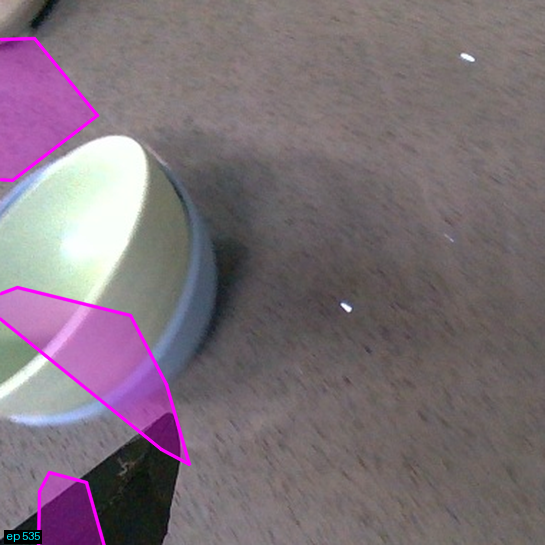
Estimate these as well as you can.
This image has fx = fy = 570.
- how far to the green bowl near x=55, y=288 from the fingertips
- 264mm.
